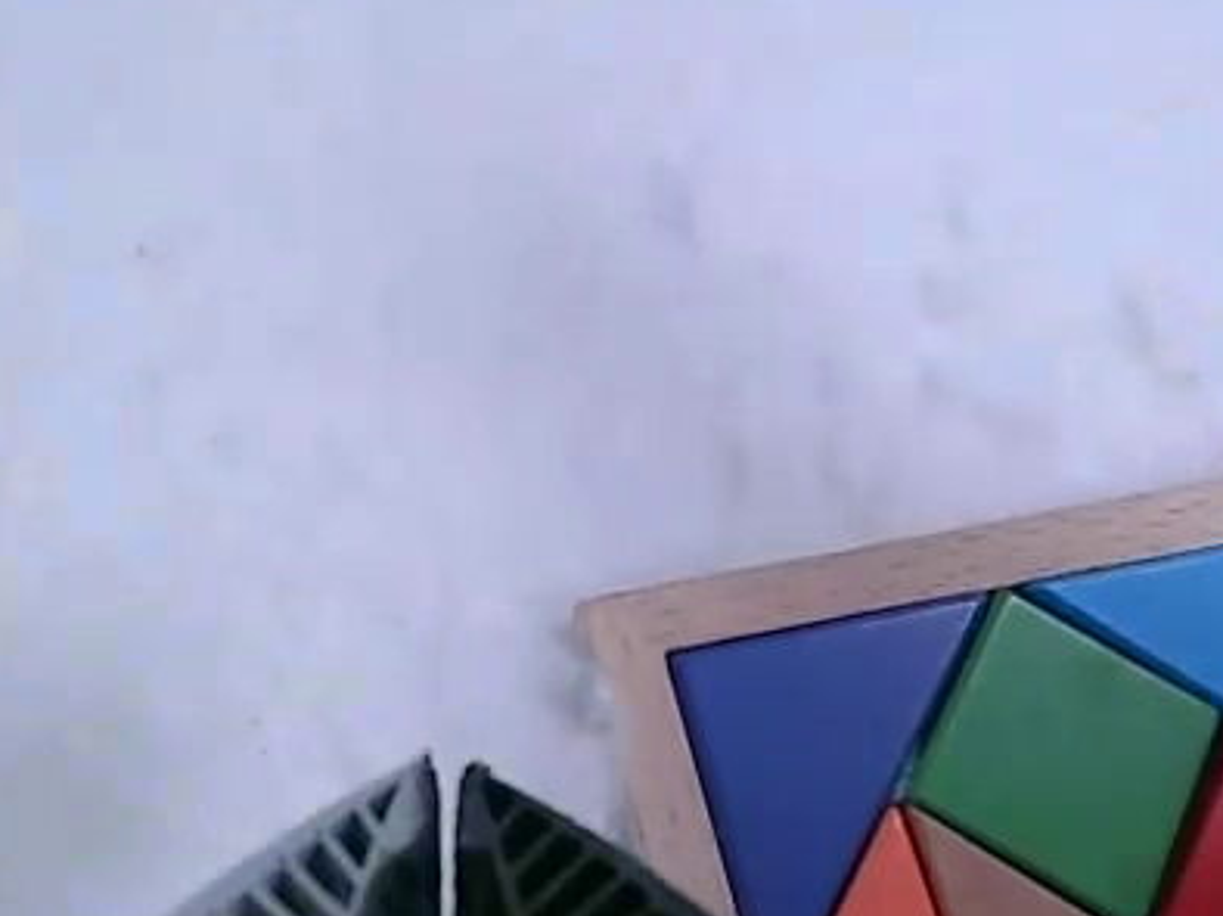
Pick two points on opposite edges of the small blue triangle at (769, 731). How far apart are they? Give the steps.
Real span ≈ 3.1 cm
Opposite edges: (674, 686), (893, 791)
Span in pixels = √((893 − 674)² + (791 − 686)²) = 243 px
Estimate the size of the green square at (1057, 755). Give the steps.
Real span ≈ 3.3 cm
Opposite edges: (952, 696), (1176, 822)
Span in pixels = √((1176 − 952)² + (822 − 696)²) = 257 px
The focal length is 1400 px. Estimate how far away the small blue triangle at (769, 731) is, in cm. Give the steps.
Distance from the camera = focal length × real span ÷ span in pixels = 1400 × 3.1 ÷ 243 = 17.9 cm
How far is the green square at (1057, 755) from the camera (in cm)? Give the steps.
Distance from the camera = focal length × real span ÷ span in pixels = 1400 × 3.3 ÷ 257 = 18.0 cm
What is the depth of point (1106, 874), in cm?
18.2
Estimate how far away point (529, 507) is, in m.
0.20
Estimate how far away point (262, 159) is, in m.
0.21
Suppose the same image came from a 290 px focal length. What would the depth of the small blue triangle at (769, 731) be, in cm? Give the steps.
Distance from the camera = focal length × real span ÷ span in pixels = 290 × 3.1 ÷ 243 = 3.7 cm
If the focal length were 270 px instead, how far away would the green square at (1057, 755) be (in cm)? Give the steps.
Distance from the camera = focal length × real span ÷ span in pixels = 270 × 3.3 ÷ 257 = 3.5 cm
